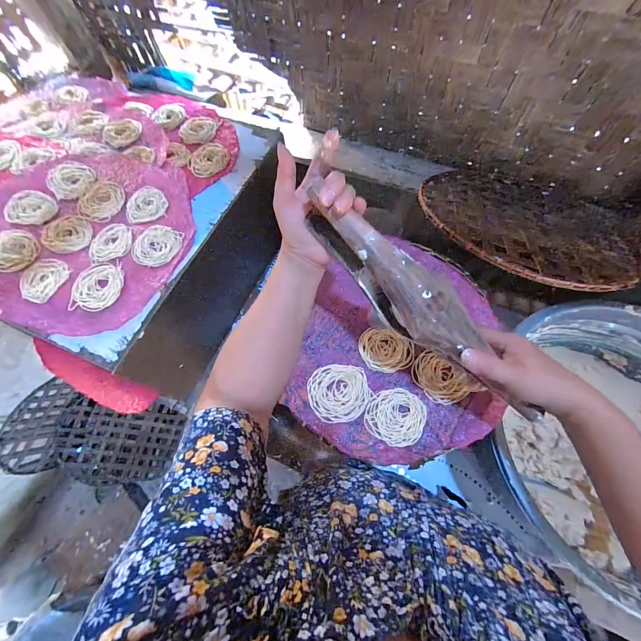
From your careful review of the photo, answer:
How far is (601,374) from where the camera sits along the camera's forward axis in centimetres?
58.2

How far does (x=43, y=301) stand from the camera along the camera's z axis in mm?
453

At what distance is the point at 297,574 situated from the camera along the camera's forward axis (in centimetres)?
19.9

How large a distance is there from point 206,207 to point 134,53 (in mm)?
725

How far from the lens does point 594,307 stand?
0.505m

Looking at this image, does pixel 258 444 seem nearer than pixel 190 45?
Yes

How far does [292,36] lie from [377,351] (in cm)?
69.4

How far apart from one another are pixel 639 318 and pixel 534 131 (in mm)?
397

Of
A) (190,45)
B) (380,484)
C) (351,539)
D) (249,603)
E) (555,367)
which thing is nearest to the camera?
(249,603)

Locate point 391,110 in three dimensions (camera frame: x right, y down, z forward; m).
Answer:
(0.159, -0.467, 0.680)

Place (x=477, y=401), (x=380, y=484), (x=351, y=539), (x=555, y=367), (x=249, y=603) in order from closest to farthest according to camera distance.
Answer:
(x=249, y=603) < (x=351, y=539) < (x=555, y=367) < (x=380, y=484) < (x=477, y=401)

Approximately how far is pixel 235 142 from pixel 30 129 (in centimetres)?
41.1

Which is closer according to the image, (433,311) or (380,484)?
(433,311)

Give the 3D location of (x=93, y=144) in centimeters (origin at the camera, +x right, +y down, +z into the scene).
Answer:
(-43.3, -33.5, 58.3)

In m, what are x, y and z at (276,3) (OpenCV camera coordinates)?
(-0.088, -0.631, 0.609)

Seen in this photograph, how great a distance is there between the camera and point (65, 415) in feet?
3.773

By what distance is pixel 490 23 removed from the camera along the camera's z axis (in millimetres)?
493

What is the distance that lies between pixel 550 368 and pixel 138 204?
621mm

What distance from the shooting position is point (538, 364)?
11.43 inches

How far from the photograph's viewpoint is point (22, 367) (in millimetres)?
950

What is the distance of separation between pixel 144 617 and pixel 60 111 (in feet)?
2.869

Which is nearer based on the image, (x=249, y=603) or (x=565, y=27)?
(x=249, y=603)

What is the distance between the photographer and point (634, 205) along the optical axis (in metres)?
0.614
